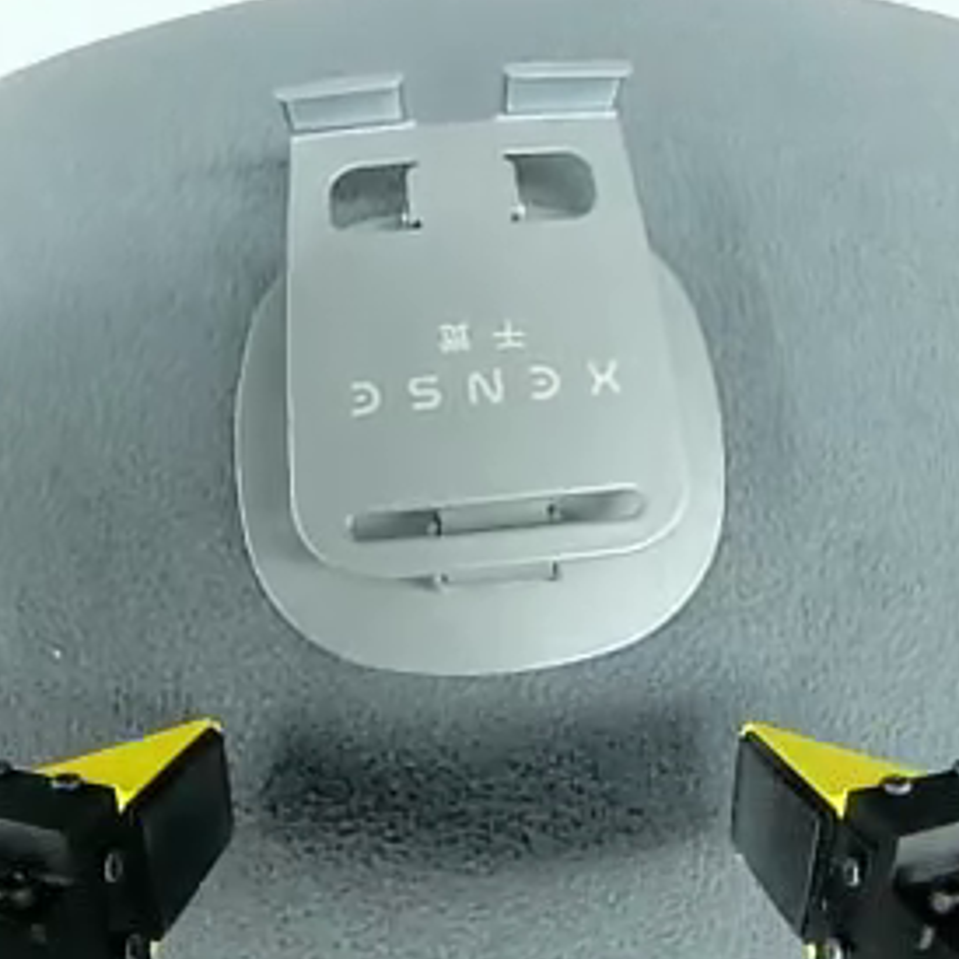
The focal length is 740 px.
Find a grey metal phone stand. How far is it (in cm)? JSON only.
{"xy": [484, 470], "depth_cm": 10.3}
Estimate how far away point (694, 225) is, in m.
0.13
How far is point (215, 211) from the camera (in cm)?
13.5
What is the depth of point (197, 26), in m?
0.15
